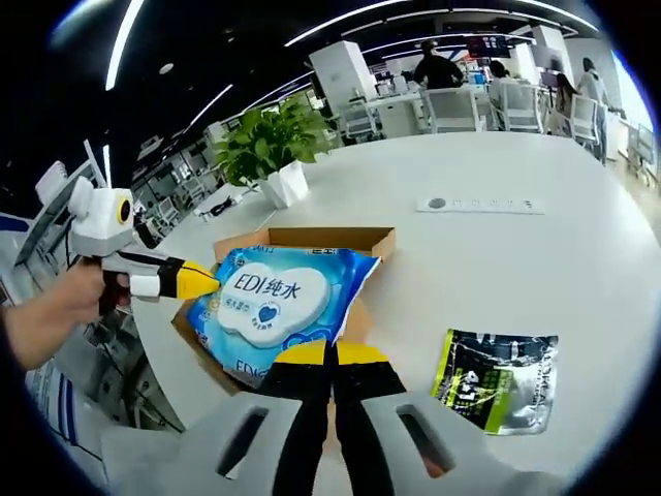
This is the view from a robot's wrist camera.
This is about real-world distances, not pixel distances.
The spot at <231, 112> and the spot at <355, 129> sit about 4188 millimeters from each other.
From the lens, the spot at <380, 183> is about 583 millimeters away.
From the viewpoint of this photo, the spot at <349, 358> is 90 millimeters away.
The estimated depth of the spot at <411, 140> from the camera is 808 millimeters.
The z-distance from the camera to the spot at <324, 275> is 156 millimeters.
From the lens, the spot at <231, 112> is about 4814 millimeters away.
